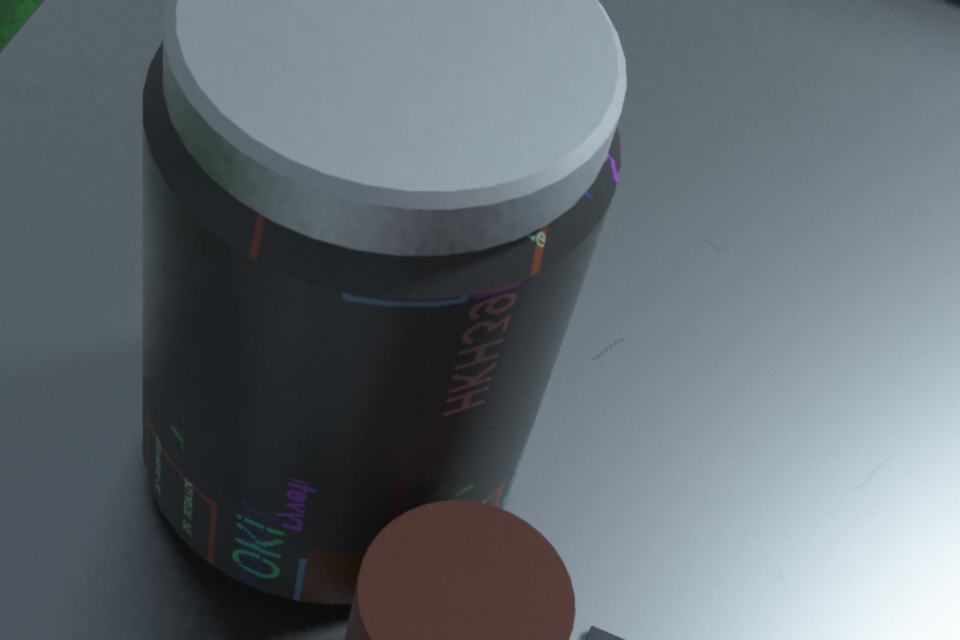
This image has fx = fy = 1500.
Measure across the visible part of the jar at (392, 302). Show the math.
Physical size ≈ 8.3 cm
Opposite edges: (142, 302), (575, 302)
Size in pixels = 575 − 142 = 433 px
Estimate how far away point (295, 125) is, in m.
0.24
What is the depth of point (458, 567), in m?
0.29
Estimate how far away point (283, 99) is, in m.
0.24
